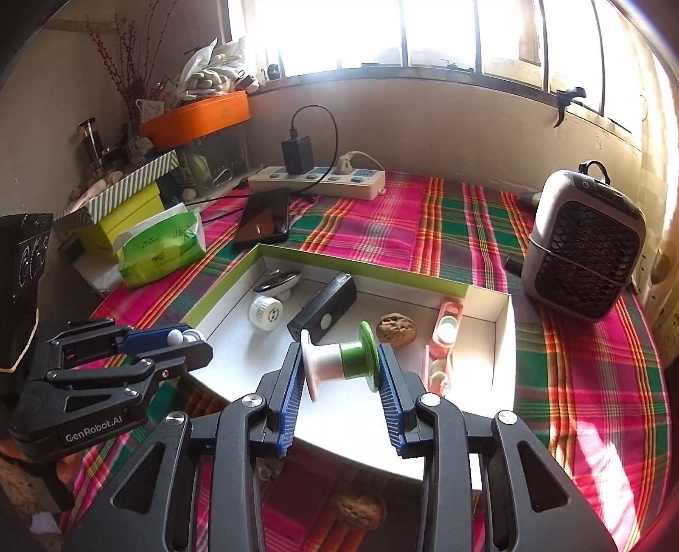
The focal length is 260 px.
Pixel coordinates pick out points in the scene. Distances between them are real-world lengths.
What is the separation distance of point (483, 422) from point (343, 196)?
0.377 metres

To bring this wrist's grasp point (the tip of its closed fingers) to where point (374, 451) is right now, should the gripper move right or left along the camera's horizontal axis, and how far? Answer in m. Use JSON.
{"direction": "right", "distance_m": 0.022}

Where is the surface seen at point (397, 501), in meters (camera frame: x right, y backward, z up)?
(0.035, -0.112, -0.128)

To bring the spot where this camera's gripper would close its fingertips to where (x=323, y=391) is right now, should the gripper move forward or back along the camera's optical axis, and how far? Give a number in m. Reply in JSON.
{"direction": "forward", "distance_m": 0.044}

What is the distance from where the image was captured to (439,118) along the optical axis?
15.35 inches

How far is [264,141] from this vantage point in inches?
21.80

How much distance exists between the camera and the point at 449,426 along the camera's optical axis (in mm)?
63

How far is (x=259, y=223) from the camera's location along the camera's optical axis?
34.2 centimetres

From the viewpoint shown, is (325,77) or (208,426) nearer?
(208,426)

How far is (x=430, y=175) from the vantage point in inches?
18.48

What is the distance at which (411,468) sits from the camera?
4.97 inches

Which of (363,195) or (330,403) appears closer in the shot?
(330,403)

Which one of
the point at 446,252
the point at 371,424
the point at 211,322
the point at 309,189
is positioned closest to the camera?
the point at 371,424

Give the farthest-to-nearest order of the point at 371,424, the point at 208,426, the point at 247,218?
the point at 247,218 → the point at 371,424 → the point at 208,426

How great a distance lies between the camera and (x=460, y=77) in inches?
12.60

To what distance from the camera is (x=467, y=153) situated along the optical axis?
409 mm

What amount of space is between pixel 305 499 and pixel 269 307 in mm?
145

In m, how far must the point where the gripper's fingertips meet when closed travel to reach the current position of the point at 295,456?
0.079

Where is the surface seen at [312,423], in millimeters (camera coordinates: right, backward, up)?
(-16, -156, -92)

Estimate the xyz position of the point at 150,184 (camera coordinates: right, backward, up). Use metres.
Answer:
(-0.352, -0.373, 0.190)

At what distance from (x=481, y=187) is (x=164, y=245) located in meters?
0.515

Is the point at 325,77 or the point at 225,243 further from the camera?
the point at 325,77

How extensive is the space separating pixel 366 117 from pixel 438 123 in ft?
0.467

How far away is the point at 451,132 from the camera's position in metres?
0.398

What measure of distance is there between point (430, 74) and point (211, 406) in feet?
1.878

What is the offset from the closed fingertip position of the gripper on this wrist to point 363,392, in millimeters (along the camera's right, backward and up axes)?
(16, -41, -38)

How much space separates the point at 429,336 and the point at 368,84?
1.557ft
